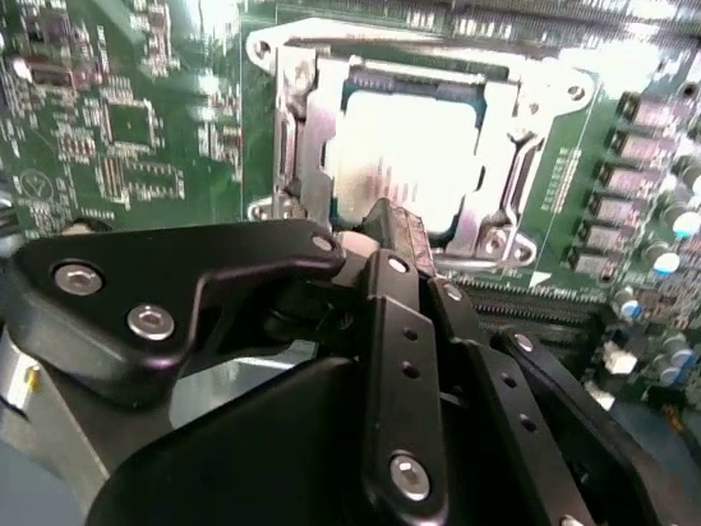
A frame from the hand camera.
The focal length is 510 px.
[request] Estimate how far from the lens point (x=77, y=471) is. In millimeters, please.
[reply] About 68 millimeters.
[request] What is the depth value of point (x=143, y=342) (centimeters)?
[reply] Estimated at 7.0 centimeters.
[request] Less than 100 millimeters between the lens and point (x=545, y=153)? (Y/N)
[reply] N
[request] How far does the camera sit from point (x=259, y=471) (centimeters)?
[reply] Depth: 6.5 centimeters.
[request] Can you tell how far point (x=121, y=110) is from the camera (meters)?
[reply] The depth is 0.169 meters.
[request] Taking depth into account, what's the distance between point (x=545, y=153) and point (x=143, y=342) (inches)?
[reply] Just about 5.4 inches.
